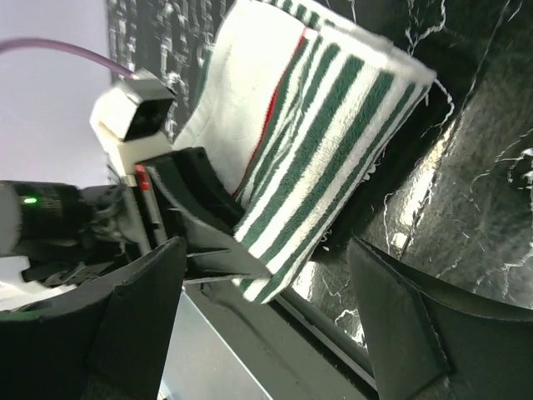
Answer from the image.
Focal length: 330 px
Depth-wise, along the approach, the towel at [346, 89] lies in front of the fingers by 3.2 inches.
Taken left-right from the claw, the towel at [346, 89] is located 1.7 inches to the right.
